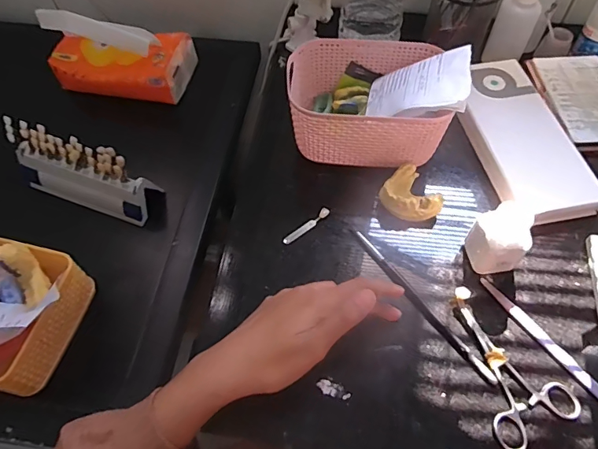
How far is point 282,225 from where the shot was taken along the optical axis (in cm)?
45.9

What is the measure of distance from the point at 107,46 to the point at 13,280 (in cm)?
35.6

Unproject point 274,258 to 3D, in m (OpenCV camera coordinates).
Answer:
(-0.024, 0.034, 0.439)

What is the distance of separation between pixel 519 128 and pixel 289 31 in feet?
1.091

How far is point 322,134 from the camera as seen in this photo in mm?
451

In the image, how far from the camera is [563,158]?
469mm

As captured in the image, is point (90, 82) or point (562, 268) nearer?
point (562, 268)

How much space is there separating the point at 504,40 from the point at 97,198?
0.562 meters

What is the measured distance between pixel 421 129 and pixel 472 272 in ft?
0.480

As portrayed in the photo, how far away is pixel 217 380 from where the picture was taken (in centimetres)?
32.1

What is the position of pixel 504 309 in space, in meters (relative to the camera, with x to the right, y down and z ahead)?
(0.189, 0.078, 0.406)

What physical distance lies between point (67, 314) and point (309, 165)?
30.0 centimetres

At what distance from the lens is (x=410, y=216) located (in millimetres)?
450

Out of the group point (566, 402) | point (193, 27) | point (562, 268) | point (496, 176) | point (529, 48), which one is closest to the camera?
point (566, 402)

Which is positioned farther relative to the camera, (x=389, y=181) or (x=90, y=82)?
(x=90, y=82)

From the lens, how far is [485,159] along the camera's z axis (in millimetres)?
481

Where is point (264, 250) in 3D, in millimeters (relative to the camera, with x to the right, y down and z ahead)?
(-34, 26, 446)

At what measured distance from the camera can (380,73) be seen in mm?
515

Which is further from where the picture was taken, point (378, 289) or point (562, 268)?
point (562, 268)

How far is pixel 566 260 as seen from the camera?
434mm

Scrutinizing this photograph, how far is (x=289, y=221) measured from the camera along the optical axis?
1.516ft

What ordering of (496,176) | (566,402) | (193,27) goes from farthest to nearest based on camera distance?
(193,27) > (496,176) > (566,402)

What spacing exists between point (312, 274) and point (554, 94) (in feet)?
1.242
